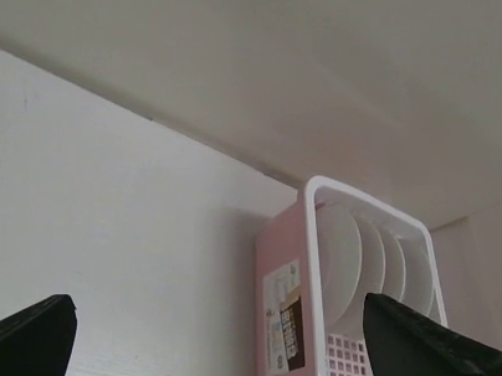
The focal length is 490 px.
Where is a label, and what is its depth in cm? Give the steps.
Pixel: (285, 350)
Edge pixels: (279, 267), (286, 372)
Apparent span = sqrt((286 - 279)^2 + (372 - 267)^2) = 105 px
Actual span: about 14.8 cm
Depth = focal length * actual span / apparent span = 490 * 14.8 / 105 = 69.1 cm
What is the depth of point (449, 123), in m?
0.757
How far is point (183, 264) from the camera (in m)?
0.677
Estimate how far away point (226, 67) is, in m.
0.659
